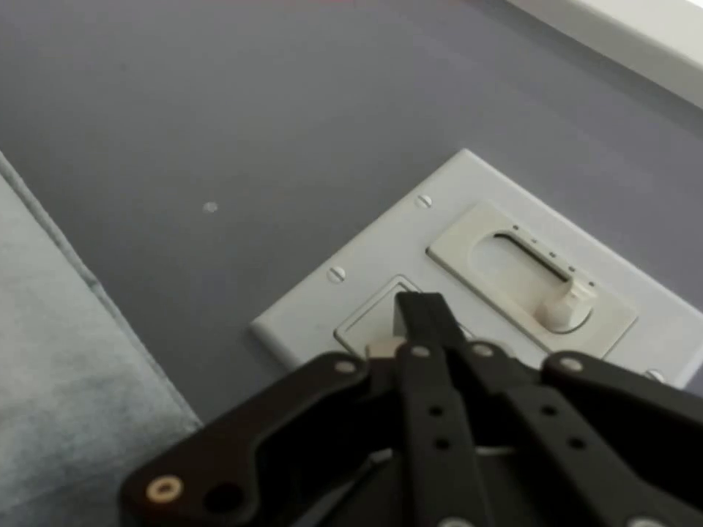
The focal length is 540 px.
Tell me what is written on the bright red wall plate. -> The wall plate is white, not red, and no writing is visible on it.
How far does the spot at (221, 121) lie from the point of view of this shot? No need to be exact. -> about 227 mm
whats closer to the camera the spot at (362, 155) or the spot at (168, 337) -> the spot at (168, 337)
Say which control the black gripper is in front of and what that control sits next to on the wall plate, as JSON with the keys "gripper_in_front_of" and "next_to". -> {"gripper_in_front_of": "rocker switch", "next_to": "slider control"}
Measure the straight-line distance from the spot at (166, 148) to the slider dimmer @ (502, 270). No need to be exact. -> about 142 mm
Estimate depth: the slider dimmer @ (502, 270). No need to be exact. -> about 186 mm
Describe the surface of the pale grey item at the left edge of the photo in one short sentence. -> It looks soft and fabric-like, with mottled lighter and darker grey patches and a seam along its edge.
